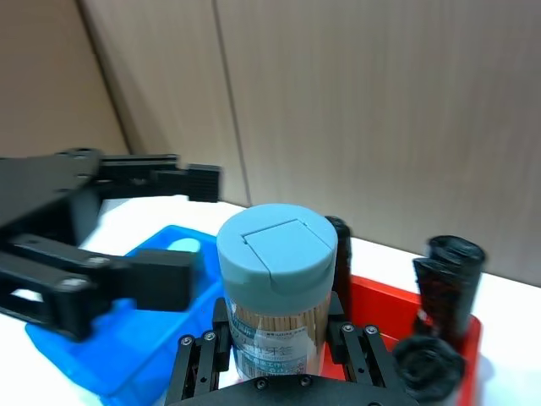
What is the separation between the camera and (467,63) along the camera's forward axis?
14.55 inches

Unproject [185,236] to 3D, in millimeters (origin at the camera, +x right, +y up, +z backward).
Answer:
(-134, -53, -533)

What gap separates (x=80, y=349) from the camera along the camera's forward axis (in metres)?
0.437

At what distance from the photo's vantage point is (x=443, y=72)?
387 mm

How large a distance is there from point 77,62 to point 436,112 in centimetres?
72.8

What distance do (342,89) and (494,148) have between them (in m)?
0.205

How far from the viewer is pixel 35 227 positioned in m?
0.109

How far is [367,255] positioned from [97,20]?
0.724 m

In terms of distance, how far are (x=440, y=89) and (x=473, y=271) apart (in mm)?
238

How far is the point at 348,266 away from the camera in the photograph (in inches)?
13.43

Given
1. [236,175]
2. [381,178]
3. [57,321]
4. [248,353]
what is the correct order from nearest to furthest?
[57,321] → [248,353] → [381,178] → [236,175]

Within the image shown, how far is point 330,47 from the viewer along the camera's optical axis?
1.480ft

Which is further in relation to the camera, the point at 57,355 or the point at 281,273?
the point at 57,355

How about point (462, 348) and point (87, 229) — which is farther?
point (462, 348)

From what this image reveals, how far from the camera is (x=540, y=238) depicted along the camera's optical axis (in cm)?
40.9

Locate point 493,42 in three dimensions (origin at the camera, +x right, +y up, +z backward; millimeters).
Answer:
(236, 169, -348)

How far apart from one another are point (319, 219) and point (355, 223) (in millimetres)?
459

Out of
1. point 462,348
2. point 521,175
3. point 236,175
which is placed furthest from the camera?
point 236,175

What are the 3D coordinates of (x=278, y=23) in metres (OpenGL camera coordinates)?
(0.014, 0.261, -0.480)

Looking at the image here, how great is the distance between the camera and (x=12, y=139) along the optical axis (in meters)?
0.659

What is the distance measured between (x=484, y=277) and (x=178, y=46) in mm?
631

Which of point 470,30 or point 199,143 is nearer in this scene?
point 470,30

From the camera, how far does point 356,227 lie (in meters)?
0.572
